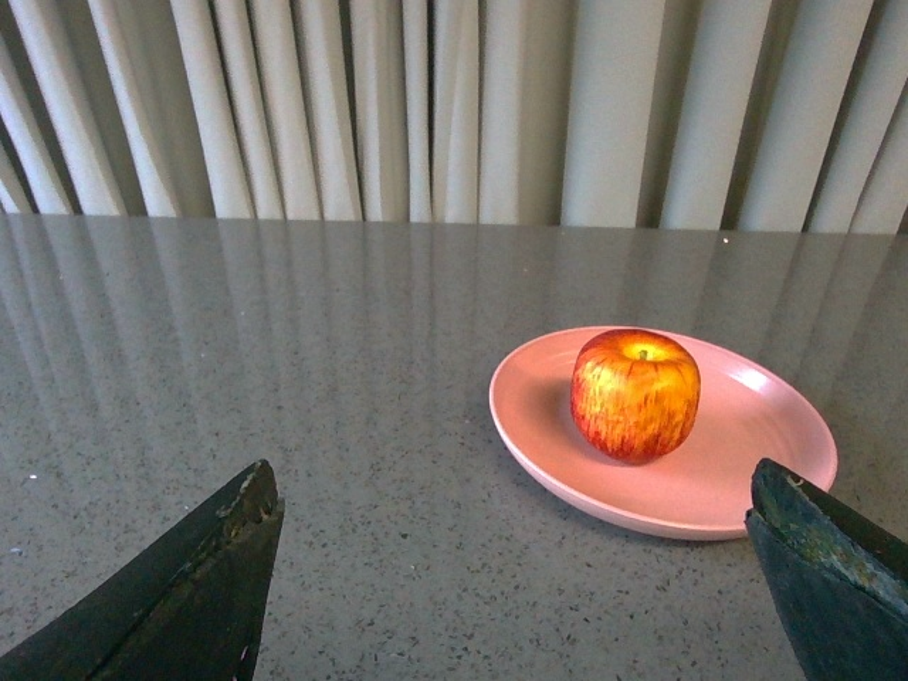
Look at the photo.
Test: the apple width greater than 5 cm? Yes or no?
Yes.
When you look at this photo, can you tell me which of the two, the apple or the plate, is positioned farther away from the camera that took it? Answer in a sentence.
Of the apple and the plate, the one farther from the camera is the plate.
